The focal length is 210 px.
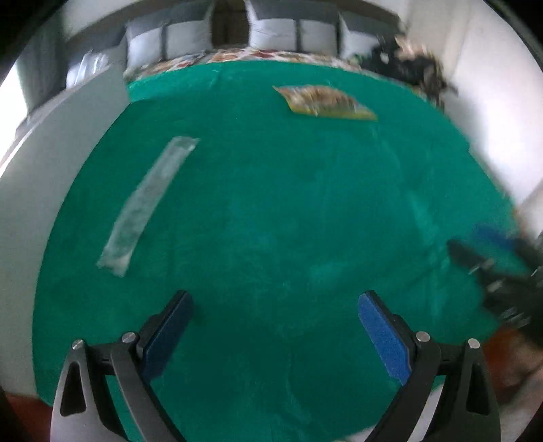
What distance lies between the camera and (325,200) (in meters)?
0.174

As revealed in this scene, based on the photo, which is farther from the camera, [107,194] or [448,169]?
[448,169]

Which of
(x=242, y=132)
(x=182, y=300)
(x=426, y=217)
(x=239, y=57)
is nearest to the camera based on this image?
(x=182, y=300)

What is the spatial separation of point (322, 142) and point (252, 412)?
10.09 inches

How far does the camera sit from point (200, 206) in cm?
16.1

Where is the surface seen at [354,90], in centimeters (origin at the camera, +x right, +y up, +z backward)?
(17.3, 30.6, -35.1)

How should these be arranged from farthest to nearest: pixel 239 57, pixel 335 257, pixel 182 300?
pixel 239 57 → pixel 335 257 → pixel 182 300

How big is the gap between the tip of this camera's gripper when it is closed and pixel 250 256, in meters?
0.027

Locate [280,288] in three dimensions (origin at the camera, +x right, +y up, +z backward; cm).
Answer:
(0.4, -3.6, -13.2)

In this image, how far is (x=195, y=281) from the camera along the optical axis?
130 mm

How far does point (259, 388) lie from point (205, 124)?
275 mm

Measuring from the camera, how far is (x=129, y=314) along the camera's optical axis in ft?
0.366

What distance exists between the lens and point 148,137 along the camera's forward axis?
0.215 m

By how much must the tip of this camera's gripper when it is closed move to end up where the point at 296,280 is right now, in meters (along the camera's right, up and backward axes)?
(0.015, 0.004, -0.005)

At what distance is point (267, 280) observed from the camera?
13.4cm

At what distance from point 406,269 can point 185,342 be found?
0.171 meters

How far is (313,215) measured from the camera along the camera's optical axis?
0.164m

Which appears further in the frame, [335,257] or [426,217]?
[426,217]

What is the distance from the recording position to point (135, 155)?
7.72 inches

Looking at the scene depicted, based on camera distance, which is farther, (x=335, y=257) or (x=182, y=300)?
(x=335, y=257)

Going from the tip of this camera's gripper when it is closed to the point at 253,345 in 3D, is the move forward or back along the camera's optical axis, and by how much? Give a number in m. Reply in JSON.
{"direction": "back", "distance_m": 0.019}

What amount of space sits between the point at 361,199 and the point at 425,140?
0.820 ft

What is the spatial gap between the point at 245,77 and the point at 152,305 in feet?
1.412

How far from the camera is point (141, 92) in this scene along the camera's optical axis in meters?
0.319

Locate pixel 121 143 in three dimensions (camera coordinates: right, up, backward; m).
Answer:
(-0.210, 0.123, -0.211)

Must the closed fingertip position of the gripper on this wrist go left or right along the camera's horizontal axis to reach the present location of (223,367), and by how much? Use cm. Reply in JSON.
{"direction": "left", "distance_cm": 3.0}

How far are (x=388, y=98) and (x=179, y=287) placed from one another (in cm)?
54.3
